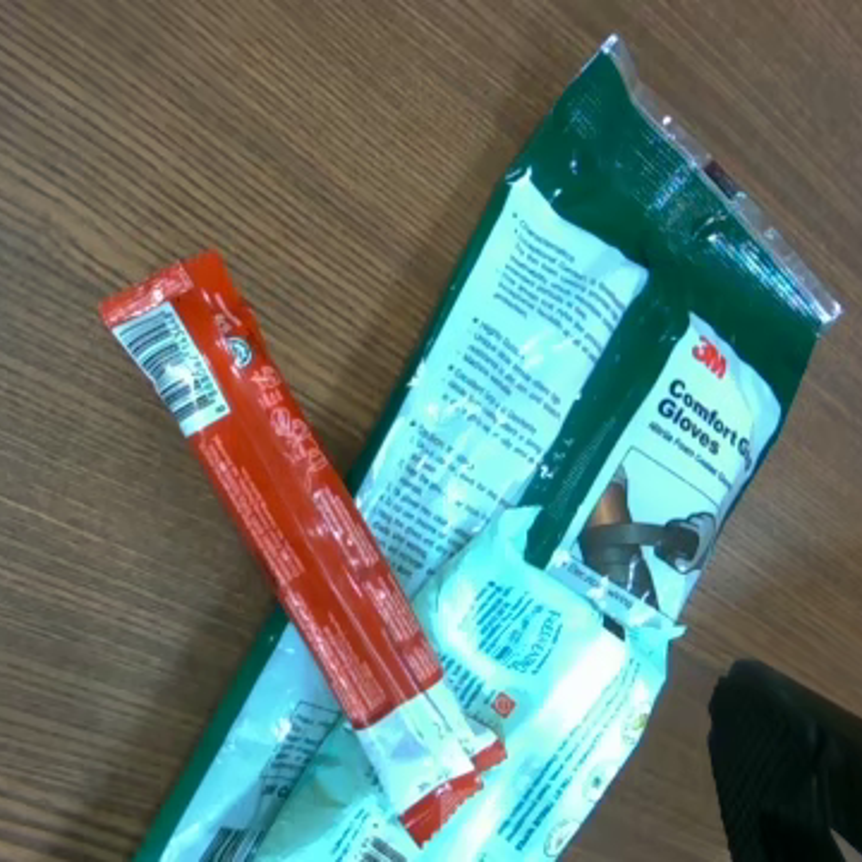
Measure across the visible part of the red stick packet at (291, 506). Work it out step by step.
Actual size ≈ 15.1 cm
Edges: (155, 277), (464, 797)
Size in pixels = sqrt((464 - 155)^2 + (797 - 277)^2) = 605 px
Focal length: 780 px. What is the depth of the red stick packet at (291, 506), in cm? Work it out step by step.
Distance from the camera = focal length * actual size / size in pixels = 780 * 15.1 / 605 = 19.5 cm
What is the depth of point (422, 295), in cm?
22.2
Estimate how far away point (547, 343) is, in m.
0.225
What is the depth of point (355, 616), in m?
0.191
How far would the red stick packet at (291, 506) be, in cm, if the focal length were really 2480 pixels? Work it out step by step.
Distance from the camera = focal length * actual size / size in pixels = 2480 * 15.1 / 605 = 61.9 cm
